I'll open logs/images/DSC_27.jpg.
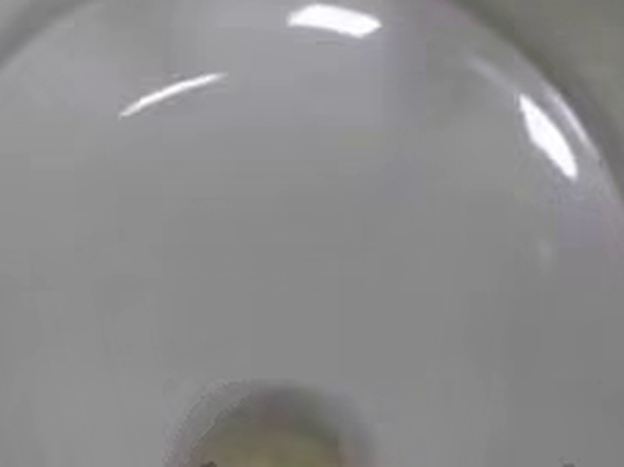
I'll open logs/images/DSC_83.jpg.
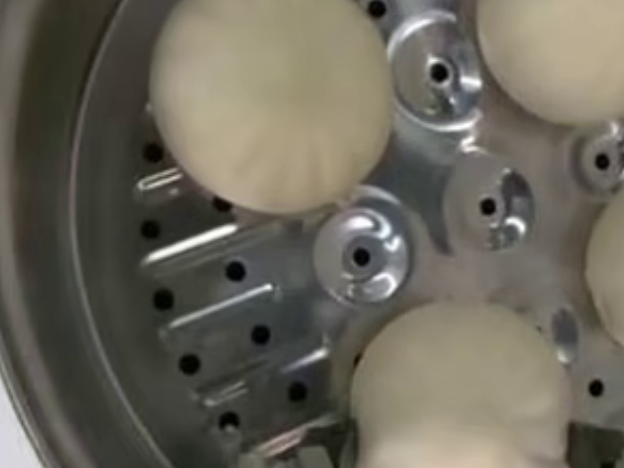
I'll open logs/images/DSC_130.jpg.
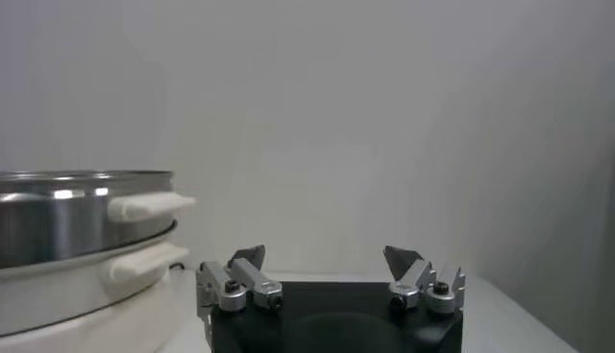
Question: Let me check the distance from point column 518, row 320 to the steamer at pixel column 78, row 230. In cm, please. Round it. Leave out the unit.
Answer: 57

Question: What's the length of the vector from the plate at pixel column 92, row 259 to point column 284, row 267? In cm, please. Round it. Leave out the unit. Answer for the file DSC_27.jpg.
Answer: 8

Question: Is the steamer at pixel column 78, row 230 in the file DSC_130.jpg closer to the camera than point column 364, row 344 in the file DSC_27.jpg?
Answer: yep

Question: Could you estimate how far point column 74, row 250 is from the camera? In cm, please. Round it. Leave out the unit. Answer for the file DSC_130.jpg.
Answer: 28

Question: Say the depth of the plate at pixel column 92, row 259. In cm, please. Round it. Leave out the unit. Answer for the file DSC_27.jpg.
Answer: 38

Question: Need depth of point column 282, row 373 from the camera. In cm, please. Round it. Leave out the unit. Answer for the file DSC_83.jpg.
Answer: 24

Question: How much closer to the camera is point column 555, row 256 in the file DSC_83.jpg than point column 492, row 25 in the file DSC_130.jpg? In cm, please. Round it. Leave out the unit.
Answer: 32

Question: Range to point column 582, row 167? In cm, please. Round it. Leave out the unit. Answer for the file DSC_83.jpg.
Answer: 25

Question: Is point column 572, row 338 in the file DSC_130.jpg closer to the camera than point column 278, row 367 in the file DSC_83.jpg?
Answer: nope

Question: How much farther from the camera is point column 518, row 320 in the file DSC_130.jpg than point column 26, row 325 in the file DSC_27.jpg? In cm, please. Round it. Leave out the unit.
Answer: 8

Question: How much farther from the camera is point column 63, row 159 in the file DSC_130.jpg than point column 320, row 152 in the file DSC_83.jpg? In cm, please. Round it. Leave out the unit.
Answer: 48

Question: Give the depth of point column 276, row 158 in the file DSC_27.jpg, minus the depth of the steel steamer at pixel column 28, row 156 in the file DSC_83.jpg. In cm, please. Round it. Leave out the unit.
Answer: 20

